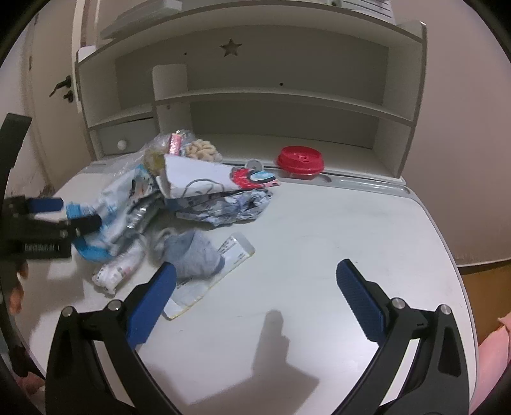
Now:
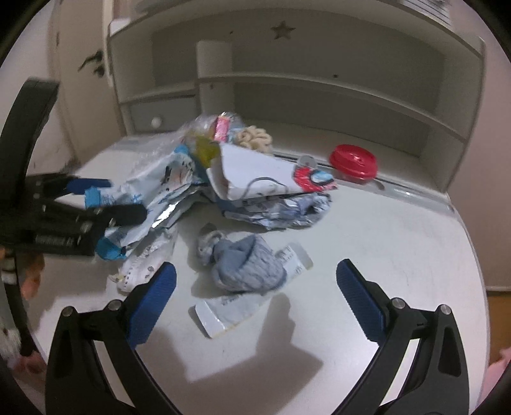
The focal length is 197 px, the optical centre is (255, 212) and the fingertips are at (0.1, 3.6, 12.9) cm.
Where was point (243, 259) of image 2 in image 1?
[184, 249]
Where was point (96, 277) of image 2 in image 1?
[76, 279]
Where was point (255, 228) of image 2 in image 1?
[204, 225]
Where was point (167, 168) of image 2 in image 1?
[133, 181]
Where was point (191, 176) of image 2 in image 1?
[151, 189]
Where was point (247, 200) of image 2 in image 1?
[191, 201]
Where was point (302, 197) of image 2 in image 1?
[241, 194]
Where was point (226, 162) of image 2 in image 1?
[169, 169]
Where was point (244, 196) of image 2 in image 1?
[184, 194]
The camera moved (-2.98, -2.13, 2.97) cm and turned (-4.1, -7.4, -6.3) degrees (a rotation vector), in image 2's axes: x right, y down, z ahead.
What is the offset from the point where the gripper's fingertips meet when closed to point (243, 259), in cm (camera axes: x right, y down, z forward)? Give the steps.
Same point in image 1: (184, 249)
Lens distortion: small
With the camera's turn undone = (184, 249) rotated by (4.1, 7.4, 6.3) degrees = (209, 227)
Disparity in x = 209 - 243 = -34 px
Pixels from centre = 209 - 255 = -46 px
Depth = (focal length * move right - pixels from centre * move ahead) / disparity = (197 * (-2.98) - (-46) * 2.97) / (-34) = (-587.06 - (-136.62)) / (-34) = -450.44 / (-34) = 13.2 cm
Right of the camera = (x - centre x) * depth / focal length = (243 - 255) * 13.2 / 197 = -0.8 cm
Down from the camera = (y - centre y) * depth / focal length = (259 - 212) * 13.2 / 197 = 3.1 cm
Offset = (right, down, depth) - fingertips = (-0.8, 3.1, 13.2) - (0.1, 3.6, 12.9) = (-0.9, -0.5, 0.3) cm
Between the fingers? yes
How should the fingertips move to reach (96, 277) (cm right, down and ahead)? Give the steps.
Same point in image 1: (76, 279)
Lens distortion: significant, but it mostly cancels in the depth
With the camera's turn undone = (76, 279) rotated by (4.1, 7.4, 6.3) degrees = (116, 242)
Disparity in y = 242 - 277 = -35 px
Pixels from centre = 242 - 212 = 30 px
Depth = (focal length * move down - pixels from centre * move ahead) / disparity = (197 * (-2.13) - 30 * 2.97) / (-35) = (-419.61 - 89.1) / (-35) = -508.71 / (-35) = 14.5 cm
Right of the camera ≈ -16.4 cm
Down from the camera ≈ 6.8 cm
Offset = (right, down, depth) - fingertips = (-16.4, 6.8, 14.5) - (0.1, 3.6, 12.9) = (-16.5, 3.2, 1.6) cm
Between the fingers? no
